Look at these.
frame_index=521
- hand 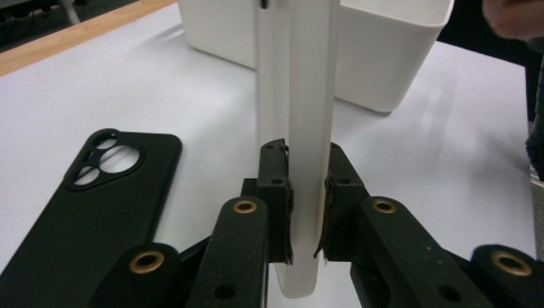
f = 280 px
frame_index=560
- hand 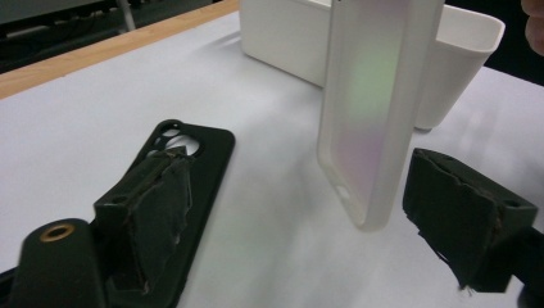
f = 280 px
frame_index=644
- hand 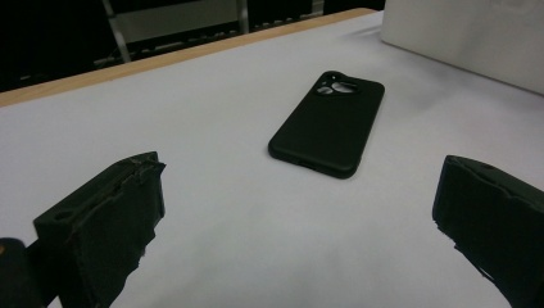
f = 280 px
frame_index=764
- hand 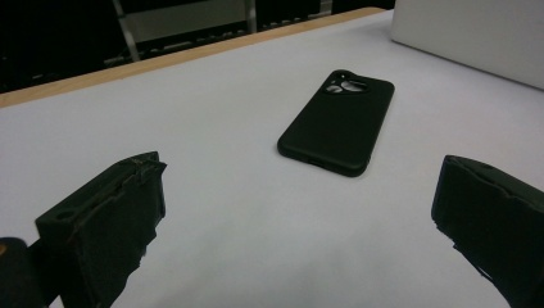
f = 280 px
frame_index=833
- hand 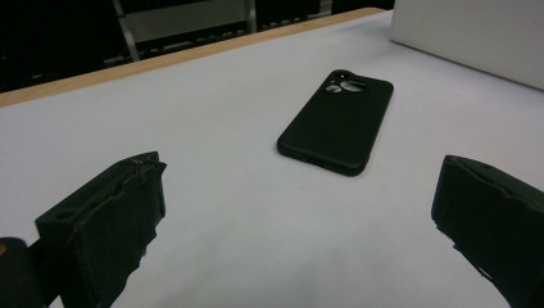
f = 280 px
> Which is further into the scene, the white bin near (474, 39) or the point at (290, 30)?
the point at (290, 30)
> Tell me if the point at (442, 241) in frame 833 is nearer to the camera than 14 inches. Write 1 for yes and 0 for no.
1
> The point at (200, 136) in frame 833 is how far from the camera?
10.5 inches
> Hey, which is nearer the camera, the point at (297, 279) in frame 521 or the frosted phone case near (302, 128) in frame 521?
the frosted phone case near (302, 128) in frame 521
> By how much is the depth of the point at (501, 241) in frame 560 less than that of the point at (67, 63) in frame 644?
55.7 inches
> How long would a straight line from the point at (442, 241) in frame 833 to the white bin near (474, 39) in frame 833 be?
11.8 inches
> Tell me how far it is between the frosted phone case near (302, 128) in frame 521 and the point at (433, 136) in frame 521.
9.5 inches
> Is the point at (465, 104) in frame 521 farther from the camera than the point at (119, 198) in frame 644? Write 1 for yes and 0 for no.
1
